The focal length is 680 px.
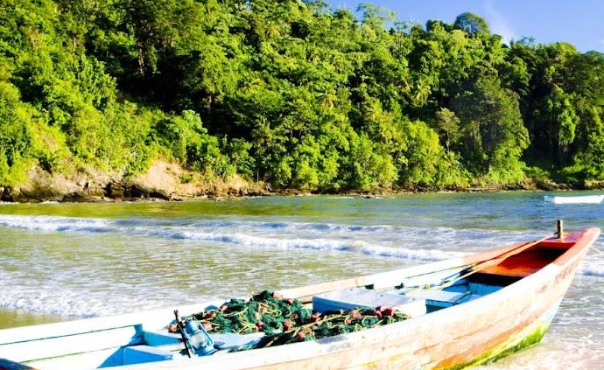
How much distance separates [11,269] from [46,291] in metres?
2.85

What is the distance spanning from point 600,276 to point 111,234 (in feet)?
46.1

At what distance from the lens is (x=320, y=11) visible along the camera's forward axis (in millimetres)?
77628

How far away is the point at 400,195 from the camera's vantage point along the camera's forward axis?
52259mm

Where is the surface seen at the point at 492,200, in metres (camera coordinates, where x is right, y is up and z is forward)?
(12.75, -0.99, 44.35)

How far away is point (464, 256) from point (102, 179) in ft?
130

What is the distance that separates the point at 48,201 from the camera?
41887 millimetres

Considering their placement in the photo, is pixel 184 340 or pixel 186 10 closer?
pixel 184 340

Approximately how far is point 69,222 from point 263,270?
44.2 feet

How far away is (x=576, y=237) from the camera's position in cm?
774

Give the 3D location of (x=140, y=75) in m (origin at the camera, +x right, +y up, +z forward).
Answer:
(-11.06, 7.65, 53.02)

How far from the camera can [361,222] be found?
24471 mm

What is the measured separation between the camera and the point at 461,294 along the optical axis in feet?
22.6

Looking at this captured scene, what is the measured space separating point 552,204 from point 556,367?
36396mm

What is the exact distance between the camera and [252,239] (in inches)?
738

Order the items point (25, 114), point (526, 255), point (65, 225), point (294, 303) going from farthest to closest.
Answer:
1. point (25, 114)
2. point (65, 225)
3. point (526, 255)
4. point (294, 303)

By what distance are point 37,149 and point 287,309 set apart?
1535 inches

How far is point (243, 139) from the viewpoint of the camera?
51.7 m

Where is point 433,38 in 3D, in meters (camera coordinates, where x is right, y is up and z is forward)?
(14.55, 15.94, 74.71)

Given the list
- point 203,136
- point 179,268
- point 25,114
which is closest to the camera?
point 179,268

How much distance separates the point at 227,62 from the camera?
174 feet

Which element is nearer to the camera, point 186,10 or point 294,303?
point 294,303

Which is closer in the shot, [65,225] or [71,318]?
[71,318]
